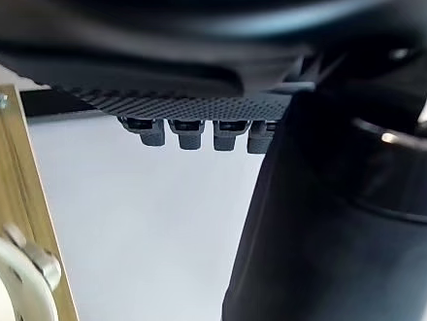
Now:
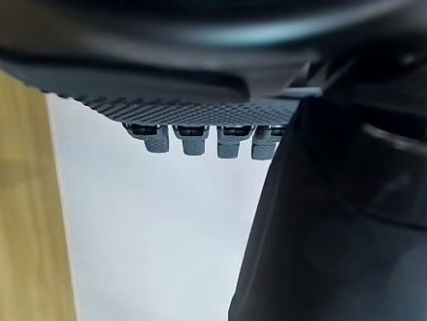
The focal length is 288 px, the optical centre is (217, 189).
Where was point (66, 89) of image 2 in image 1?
on the gripper
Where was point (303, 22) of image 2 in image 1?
moved
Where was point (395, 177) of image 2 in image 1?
on the gripper
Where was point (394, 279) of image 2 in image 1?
moved
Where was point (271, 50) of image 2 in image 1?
on the gripper
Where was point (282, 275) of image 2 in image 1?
on the gripper
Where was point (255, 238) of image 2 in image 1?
on the gripper
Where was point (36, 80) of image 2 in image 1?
on the gripper
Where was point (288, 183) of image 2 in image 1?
on the gripper
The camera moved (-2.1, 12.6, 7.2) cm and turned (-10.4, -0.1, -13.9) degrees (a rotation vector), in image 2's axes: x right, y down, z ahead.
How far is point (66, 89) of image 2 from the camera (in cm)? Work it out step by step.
Same point in image 1: it moves with the camera, so can't triangulate
Estimated depth ≈ 5.9 cm
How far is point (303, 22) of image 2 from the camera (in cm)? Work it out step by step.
Same point in image 1: it moved, so can't triangulate
Estimated depth ≈ 4.3 cm
